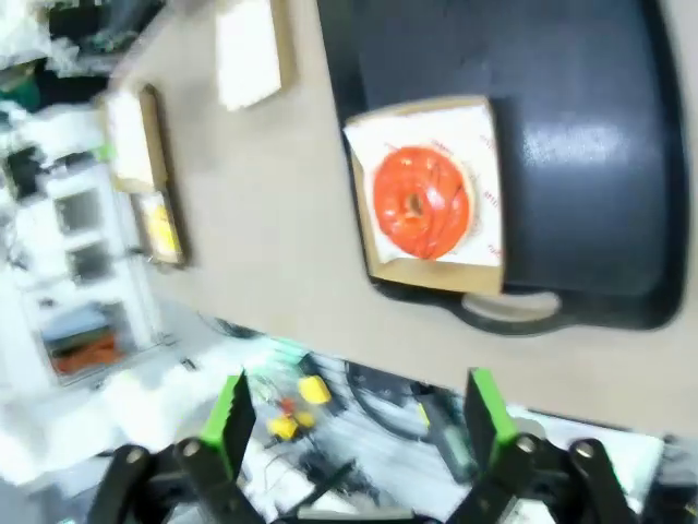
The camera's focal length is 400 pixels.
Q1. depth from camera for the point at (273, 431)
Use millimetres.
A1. Maybe 937 millimetres.

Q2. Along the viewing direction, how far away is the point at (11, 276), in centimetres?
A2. Its depth is about 288.1 centimetres.

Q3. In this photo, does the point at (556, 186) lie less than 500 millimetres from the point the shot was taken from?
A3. yes

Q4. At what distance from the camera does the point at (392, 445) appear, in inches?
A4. About 29.0 inches from the camera.

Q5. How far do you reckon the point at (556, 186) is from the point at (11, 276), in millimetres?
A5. My estimate is 4422 millimetres.

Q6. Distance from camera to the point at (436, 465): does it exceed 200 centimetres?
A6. no

